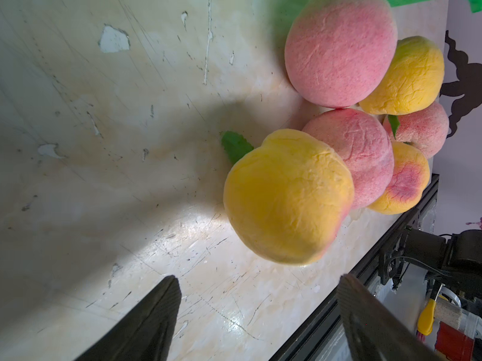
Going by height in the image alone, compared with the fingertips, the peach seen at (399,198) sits higher.
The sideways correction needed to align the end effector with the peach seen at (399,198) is 14 centimeters right.
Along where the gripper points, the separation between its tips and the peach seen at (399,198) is 11 centimeters.
